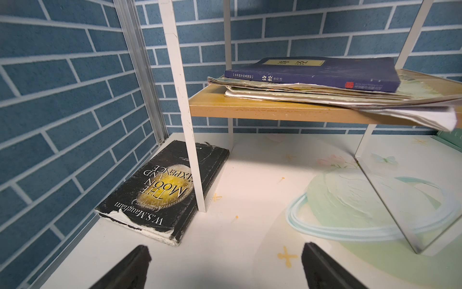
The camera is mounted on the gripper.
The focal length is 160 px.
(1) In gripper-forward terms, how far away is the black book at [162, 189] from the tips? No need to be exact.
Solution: Around 6 in.
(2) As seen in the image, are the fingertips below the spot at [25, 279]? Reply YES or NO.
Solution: NO.
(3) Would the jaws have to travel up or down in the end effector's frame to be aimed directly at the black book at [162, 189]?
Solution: Down.
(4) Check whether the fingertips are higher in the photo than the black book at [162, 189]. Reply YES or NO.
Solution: NO.
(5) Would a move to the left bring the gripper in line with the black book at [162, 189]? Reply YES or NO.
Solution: YES.
